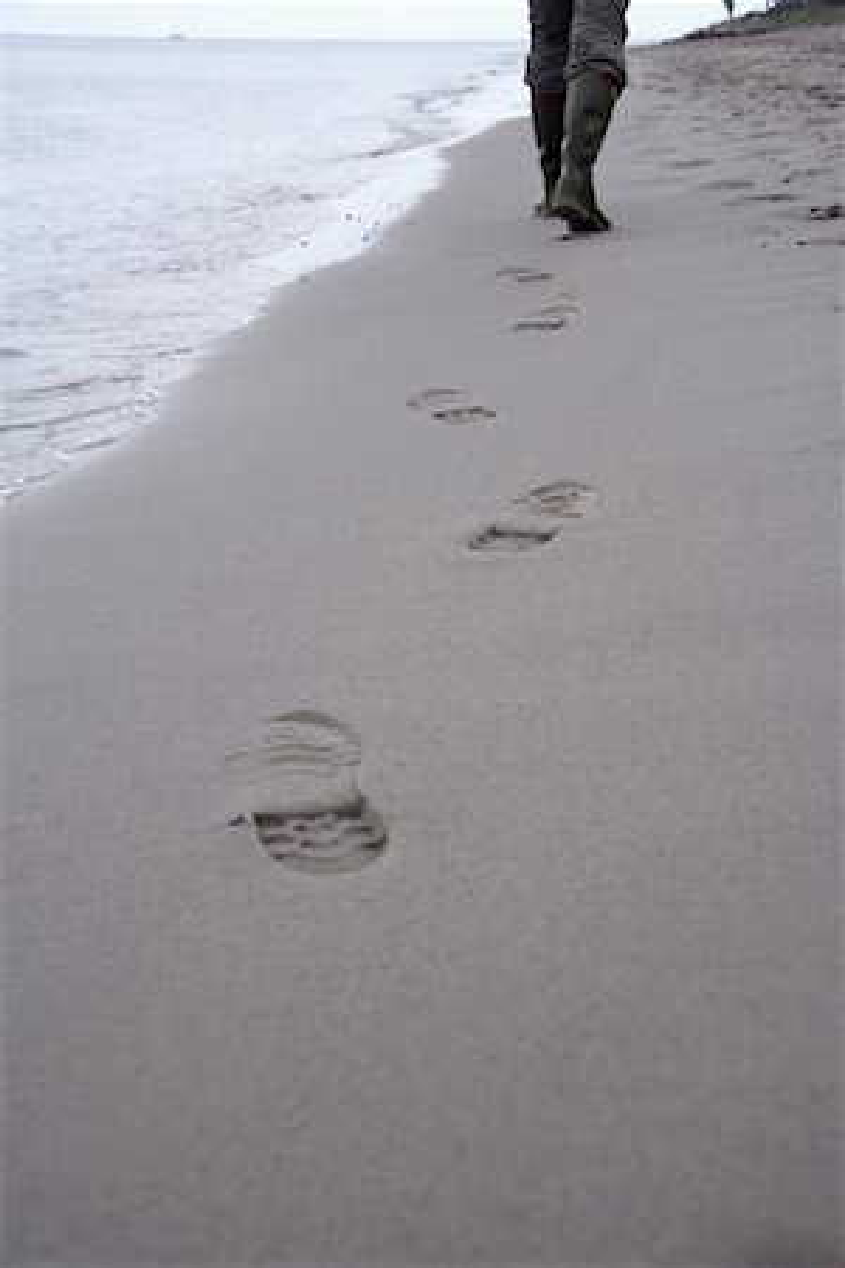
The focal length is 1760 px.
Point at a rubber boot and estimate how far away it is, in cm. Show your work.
Pixel: (584, 150)
Edge pixels: (576, 232), (592, 71)
Span in the image = sqrt((592 - 576)^2 + (232 - 71)^2) = 162 px
Physical span: about 36.0 cm
Depth = focal length * physical span / span in the image = 1760 * 36.0 / 162 = 391.1 cm
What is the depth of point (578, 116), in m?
3.920
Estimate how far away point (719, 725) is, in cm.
218.0
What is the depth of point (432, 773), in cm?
216.7
